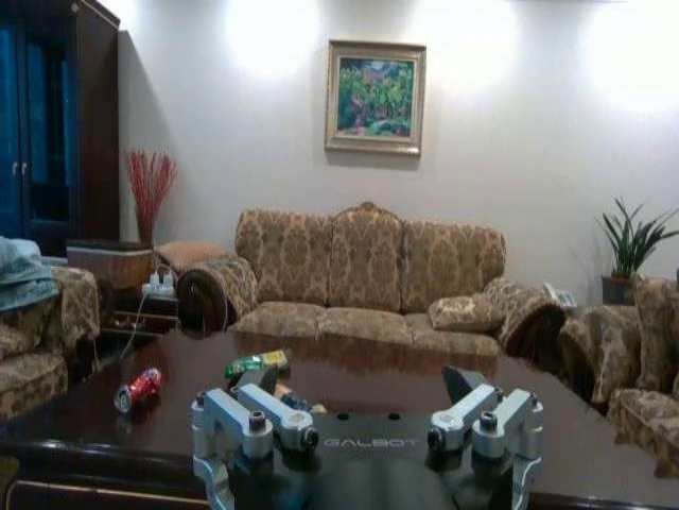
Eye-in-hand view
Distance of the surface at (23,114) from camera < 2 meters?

No

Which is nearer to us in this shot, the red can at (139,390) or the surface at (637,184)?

The red can at (139,390) is closer.

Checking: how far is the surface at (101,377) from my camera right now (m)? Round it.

That's 1.13 meters.

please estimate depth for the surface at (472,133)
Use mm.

Approximately 2789 millimeters.

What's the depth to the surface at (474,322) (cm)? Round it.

Its depth is about 206 centimeters.

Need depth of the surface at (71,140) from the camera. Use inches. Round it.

I'd say 101 inches.

